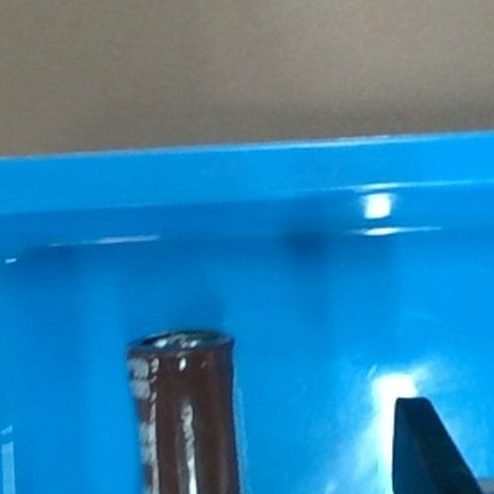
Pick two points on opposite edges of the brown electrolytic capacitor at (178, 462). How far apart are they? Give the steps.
Physical size ≈ 2.5 cm
Opposite edges: (142, 465), (238, 458)
Size in the image = √((238 − 142)² + (465 − 458)²) = 96 px
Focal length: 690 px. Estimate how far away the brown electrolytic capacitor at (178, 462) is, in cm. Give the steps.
Distance = focal length × physical size / size in the image = 690 × 2.5 / 96 = 18.0 cm
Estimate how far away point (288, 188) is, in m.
0.17
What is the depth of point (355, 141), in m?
0.17
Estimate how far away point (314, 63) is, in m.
0.21
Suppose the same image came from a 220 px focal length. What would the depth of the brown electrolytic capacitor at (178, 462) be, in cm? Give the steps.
Distance = focal length × physical size / size in the image = 220 × 2.5 / 96 = 5.7 cm
